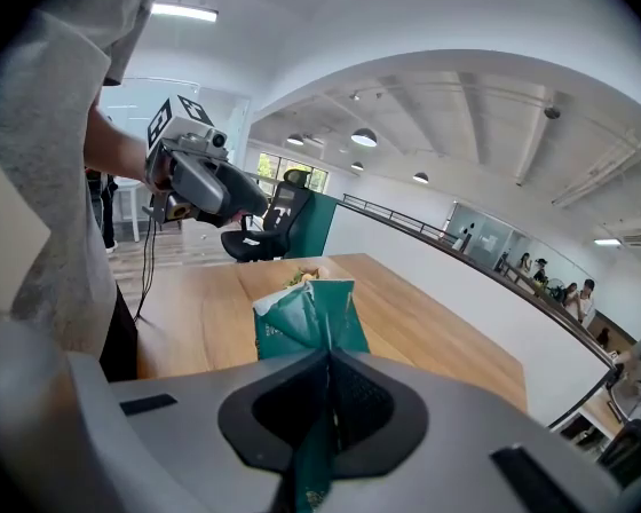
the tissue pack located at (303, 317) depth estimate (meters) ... 0.1
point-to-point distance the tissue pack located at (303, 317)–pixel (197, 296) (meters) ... 0.4
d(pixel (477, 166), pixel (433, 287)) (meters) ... 5.7
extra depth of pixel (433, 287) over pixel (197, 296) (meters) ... 0.3
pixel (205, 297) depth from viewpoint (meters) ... 0.4
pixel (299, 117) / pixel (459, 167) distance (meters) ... 5.3
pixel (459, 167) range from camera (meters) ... 4.0
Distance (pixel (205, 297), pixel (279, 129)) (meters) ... 6.1
